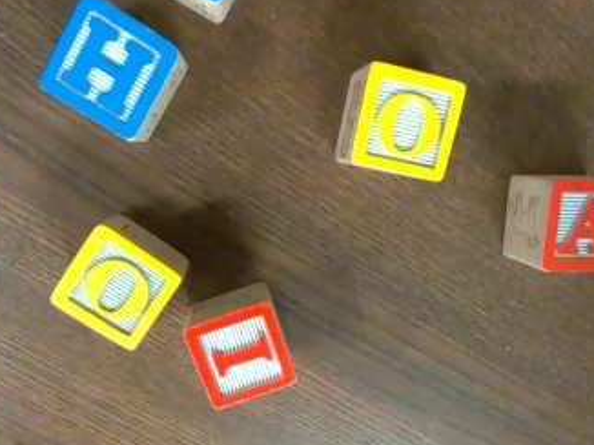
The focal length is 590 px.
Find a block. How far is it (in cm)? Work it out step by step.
Position in the image: (401, 112)
Endpoints: (389, 173), (411, 69)
Span in the image = √((411 − 389)² + (173 − 69)²) = 106 px
True span ≈ 3.0 cm
Distance = focal length × true span ÷ span in the image = 590 × 3.0 ÷ 106 = 16.7 cm
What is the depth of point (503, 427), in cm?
24.1
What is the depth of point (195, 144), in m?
0.203
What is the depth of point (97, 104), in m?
0.169
